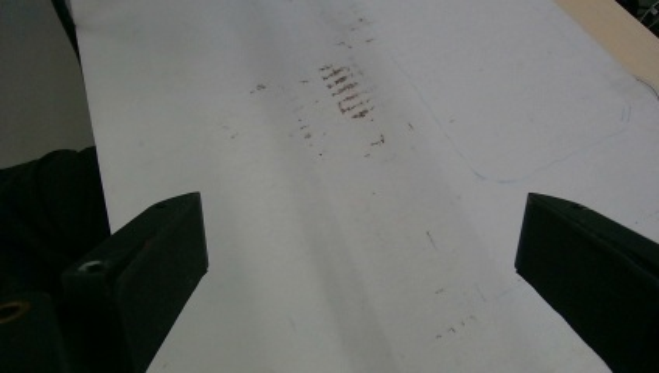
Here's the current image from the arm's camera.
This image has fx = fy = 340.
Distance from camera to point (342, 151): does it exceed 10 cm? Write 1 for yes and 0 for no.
1

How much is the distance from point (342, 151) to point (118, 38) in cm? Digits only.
28.2

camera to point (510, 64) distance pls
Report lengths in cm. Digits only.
34.2

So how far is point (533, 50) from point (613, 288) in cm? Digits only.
36.1

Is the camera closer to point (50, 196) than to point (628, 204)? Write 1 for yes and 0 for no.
0

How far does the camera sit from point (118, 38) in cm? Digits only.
36.7

